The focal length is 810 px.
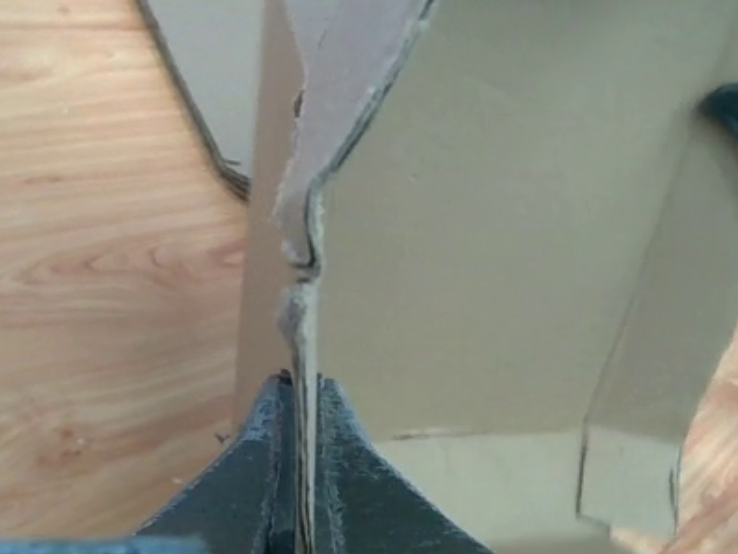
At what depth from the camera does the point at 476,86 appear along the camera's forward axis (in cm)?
33.5

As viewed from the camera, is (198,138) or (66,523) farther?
(198,138)

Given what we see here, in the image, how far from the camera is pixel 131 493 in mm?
377

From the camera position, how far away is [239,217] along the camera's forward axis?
535 millimetres

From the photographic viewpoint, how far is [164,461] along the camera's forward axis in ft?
1.30

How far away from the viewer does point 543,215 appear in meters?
0.38

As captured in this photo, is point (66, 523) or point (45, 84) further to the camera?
point (45, 84)

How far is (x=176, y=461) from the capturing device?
399 millimetres

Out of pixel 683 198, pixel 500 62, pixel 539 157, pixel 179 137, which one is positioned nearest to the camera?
pixel 500 62

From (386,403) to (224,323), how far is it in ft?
0.41

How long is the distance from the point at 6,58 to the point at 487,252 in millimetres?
359

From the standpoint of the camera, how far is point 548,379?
1.399ft

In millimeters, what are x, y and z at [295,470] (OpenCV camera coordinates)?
(-9, 24, 97)

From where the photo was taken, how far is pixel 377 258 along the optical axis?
355 mm

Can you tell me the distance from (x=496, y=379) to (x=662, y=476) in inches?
4.89

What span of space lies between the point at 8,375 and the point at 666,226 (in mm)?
333

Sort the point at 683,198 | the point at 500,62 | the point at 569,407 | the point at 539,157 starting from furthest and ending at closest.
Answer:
1. the point at 569,407
2. the point at 683,198
3. the point at 539,157
4. the point at 500,62

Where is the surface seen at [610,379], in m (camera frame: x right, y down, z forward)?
(0.128, 0.055, 0.440)

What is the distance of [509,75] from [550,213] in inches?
2.82

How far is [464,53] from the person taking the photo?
326mm

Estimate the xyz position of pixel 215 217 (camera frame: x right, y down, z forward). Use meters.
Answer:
(-0.102, -0.039, 0.525)

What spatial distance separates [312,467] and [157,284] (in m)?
0.39

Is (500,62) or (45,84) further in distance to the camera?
(45,84)
